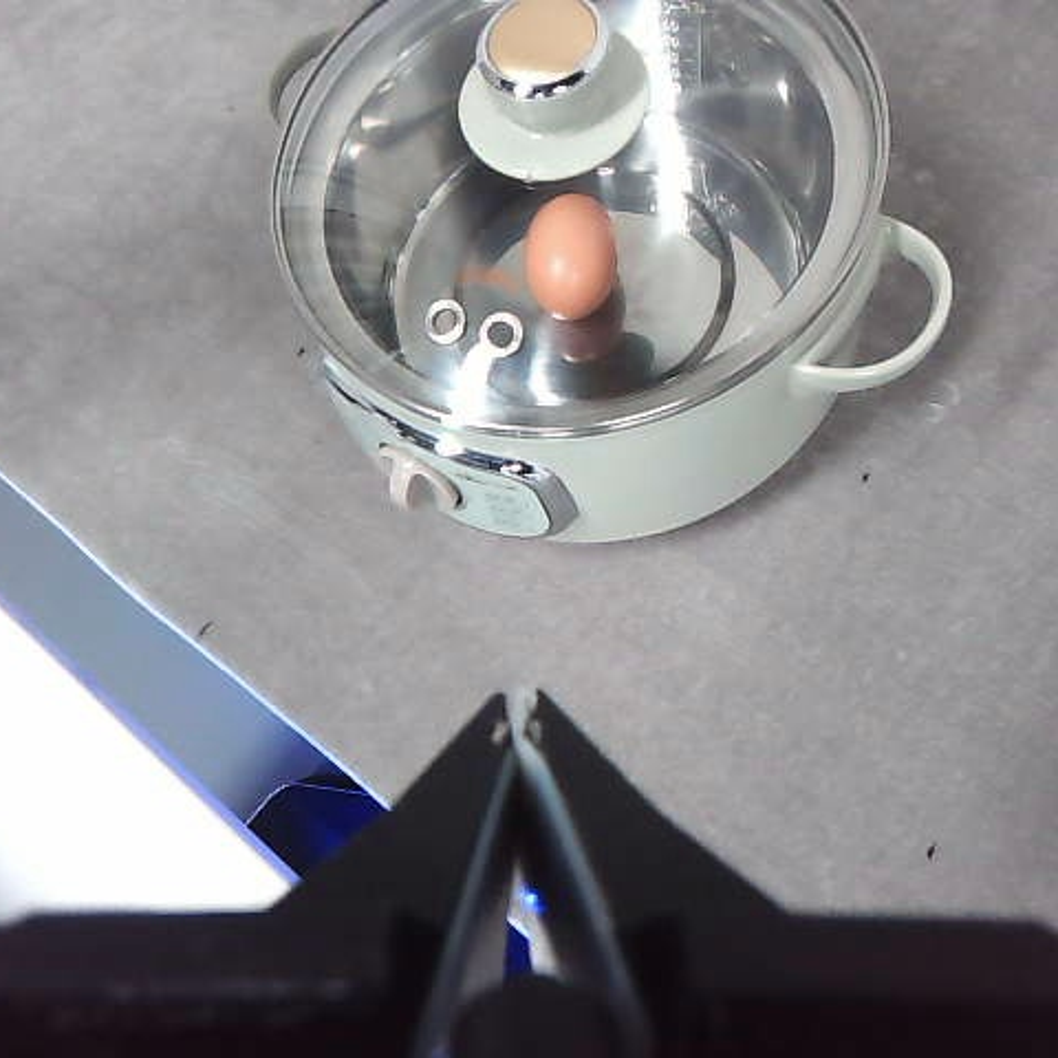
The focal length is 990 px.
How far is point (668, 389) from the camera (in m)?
0.349
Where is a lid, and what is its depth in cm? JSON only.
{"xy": [724, 131], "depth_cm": 44.3}
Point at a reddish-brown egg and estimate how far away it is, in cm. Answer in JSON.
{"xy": [569, 254], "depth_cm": 37.0}
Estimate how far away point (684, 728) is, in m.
0.443
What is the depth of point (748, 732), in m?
0.437
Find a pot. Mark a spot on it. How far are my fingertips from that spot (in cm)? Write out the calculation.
Where the fingertips would meet: at (519, 717), depth ≈ 13.4 cm
Pot: at (679, 472), depth ≈ 39.0 cm
Forward = object depth − fingertip depth = 39.0 − 13.4 = 25.6 cm
Right of the fingertips ≈ 6.3 cm
Down from the fingertips ≈ -4.7 cm
Distance = √(forward² + right² + down²) = √(25.6² + 6.3² + (-4.7)²) = 26.8 cm
